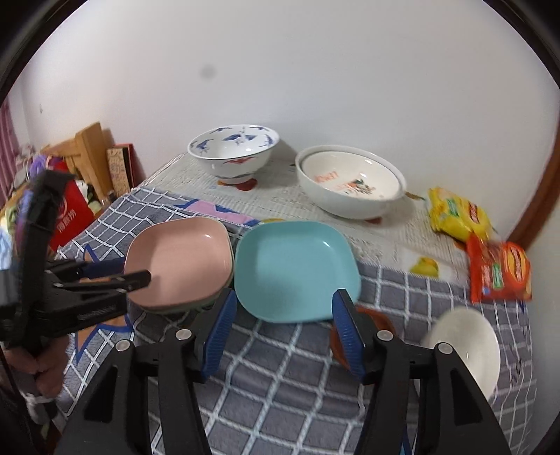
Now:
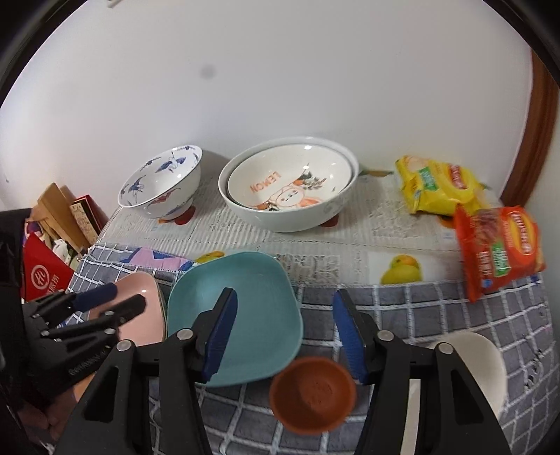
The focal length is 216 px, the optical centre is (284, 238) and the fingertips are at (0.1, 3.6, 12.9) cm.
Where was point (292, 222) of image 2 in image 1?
[352, 210]
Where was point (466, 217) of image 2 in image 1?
[477, 240]
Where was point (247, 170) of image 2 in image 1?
[317, 162]
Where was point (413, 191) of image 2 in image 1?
[440, 213]
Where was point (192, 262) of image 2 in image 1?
[258, 221]
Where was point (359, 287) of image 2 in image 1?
[394, 270]
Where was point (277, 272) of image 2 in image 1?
[340, 242]
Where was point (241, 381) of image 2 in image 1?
[296, 320]
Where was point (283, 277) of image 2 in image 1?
[346, 246]
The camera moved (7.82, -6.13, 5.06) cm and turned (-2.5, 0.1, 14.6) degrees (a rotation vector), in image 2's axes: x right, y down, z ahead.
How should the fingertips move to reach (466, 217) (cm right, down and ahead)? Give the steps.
Same point in image 1: (477, 240)
Lens distortion: too large to triangulate
Depth by eye ~ 20.3 cm
Right of the camera ~ 23.3 cm
Down from the camera ~ -2.7 cm
Offset = (right, down, depth) - fingertips = (23.3, -2.7, 20.3) - (0.1, 3.6, 12.9) = (23.2, -6.3, 7.4) cm
Between the fingers? no
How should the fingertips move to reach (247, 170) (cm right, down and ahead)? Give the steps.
Same point in image 1: (317, 162)
Lens distortion: small
Without the rotation = (317, 162) rotated by (2.5, -0.1, -14.6) degrees = (295, 145)
Shift in x = 295 - 247 = 48 px
Pixels from centre = 295 - 284 = 11 px
Depth = (focal length * move right - pixels from centre * move ahead) / shift = (216 * 7.82 - 11 * 5.06) / 48 = (1689.12 - 55.66) / 48 = 1633.46 / 48 = 34.0 cm
Right of the camera ~ -6.1 cm
Down from the camera ~ -11.1 cm
Offset = (right, down, depth) - fingertips = (-6.1, -11.1, 34.0) - (0.1, 3.6, 12.9) = (-6.2, -14.7, 21.1) cm
Between the fingers? no
